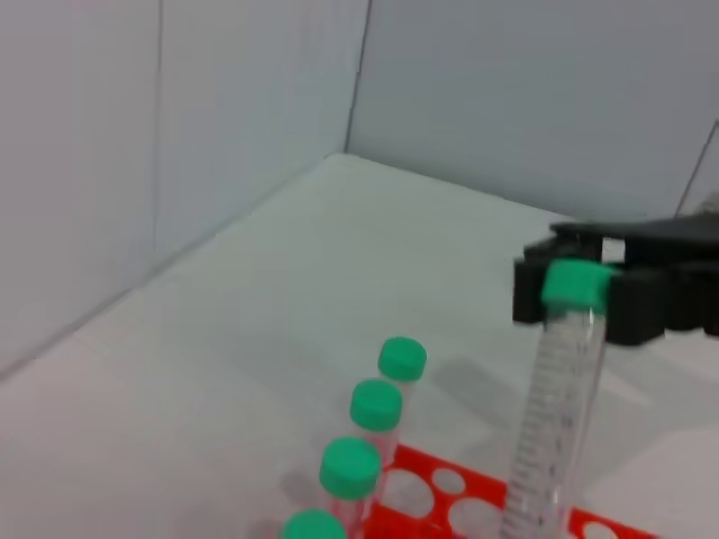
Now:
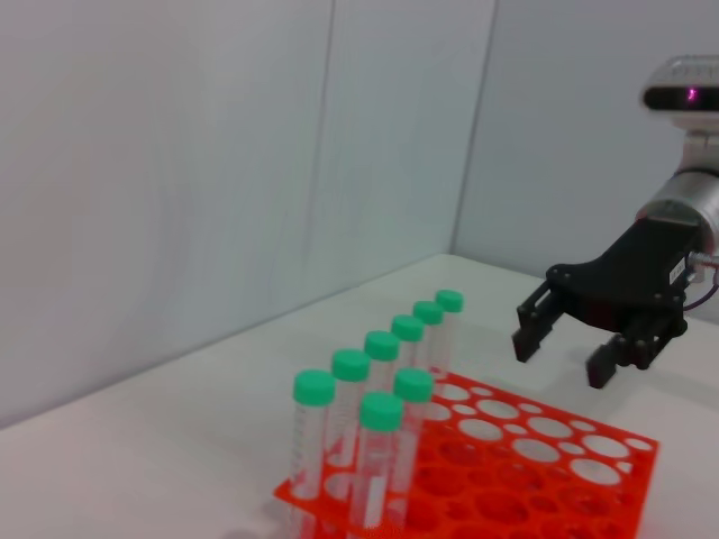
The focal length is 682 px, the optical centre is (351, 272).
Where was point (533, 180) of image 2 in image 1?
[452, 57]
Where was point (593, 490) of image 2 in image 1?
out of view
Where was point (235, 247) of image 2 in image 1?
[31, 226]
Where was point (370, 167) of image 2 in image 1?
[242, 58]
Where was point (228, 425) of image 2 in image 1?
out of view
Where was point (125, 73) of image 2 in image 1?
out of view
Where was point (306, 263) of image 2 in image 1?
[156, 214]
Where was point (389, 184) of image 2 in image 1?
[270, 77]
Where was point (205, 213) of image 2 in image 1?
out of view
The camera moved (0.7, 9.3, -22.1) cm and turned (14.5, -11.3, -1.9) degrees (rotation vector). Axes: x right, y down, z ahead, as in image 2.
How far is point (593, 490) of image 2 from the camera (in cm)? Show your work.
Match in image 1: out of view, so can't triangulate
Depth ≈ 39.4 cm
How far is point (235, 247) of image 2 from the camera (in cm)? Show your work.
Match in image 1: (31, 226)
Lens distortion: small
With the camera's turn undone = (31, 226) rotated by (-14.5, 11.3, 1.9) degrees = (179, 390)
Shift in y = 390 - 247 = 143 px
Pixels from centre = 390 - 272 = 118 px
Depth = (focal length × move down - pixels from centre × move ahead) / shift = (682 × 9.3 - 118 × (-22.1)) / 143 = (6342.6 - (-2607.8)) / 143 = 8950.4 / 143 = 62.6 cm
